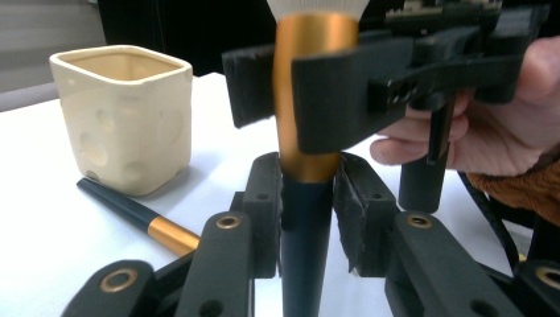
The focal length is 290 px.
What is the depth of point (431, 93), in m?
0.085
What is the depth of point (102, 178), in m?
0.243
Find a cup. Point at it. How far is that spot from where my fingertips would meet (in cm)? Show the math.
Where the fingertips would meet: at (306, 175), depth: about 11.2 cm
Cup: at (123, 83), depth: about 19.2 cm
Forward = object depth - fingertip depth = 19.2 - 11.2 = 8.0 cm
Right of the fingertips: about -11.6 cm
Down from the fingertips: about -5.7 cm
Straight-line distance = sqrt(forward^2 + right^2 + down^2) = sqrt(8.0^2 + (-11.6)^2 + (-5.7)^2) = 15.2 cm
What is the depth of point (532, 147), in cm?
16.1
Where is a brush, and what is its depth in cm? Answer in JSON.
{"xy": [316, 23], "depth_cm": 6.7}
